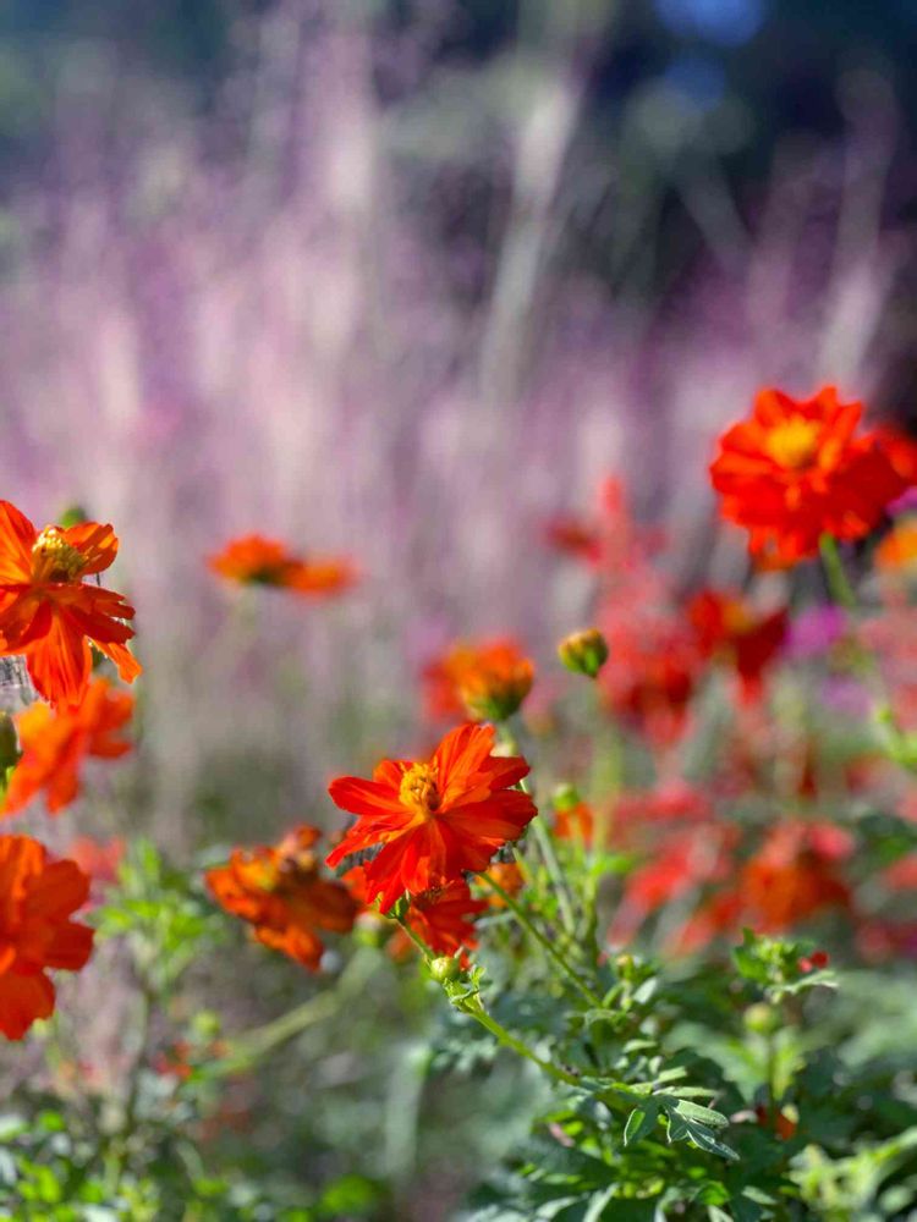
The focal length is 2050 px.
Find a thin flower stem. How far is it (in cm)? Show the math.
Pixel: (544, 845)
Opposite edges: (505, 722), (574, 932)
Span in the image = √((574 − 505)² + (932 − 722)²) = 221 px
Actual span ≈ 6.1 cm
Depth = focal length × actual span ÷ span in the image = 2050 × 6.1 ÷ 221 = 56.6 cm
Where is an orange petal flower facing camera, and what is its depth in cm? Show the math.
Pixel: (433, 814)
Opposite edges: (333, 865), (526, 765)
Span in the image = √((526 − 333)² + (865 − 765)²) = 217 px
Actual span ≈ 5.3 cm
Depth = focal length × actual span ÷ span in the image = 2050 × 5.3 ÷ 217 = 50.1 cm
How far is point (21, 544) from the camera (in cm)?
51.0
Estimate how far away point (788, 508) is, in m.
0.617
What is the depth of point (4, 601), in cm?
50.3
